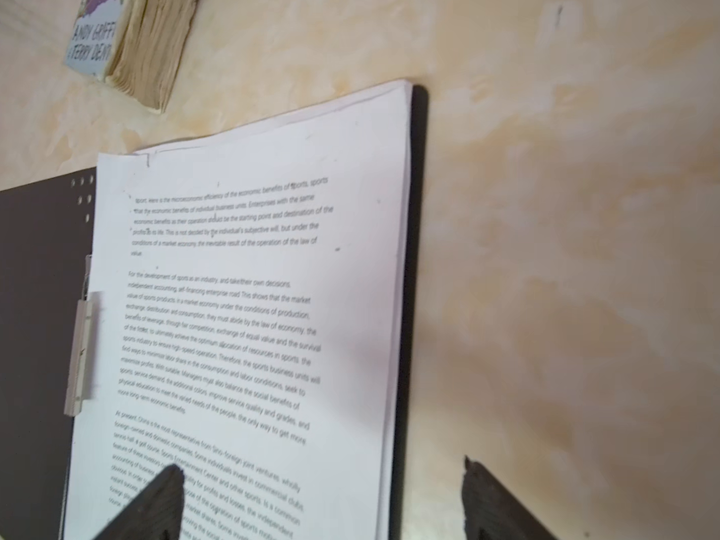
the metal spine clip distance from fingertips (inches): 8.2
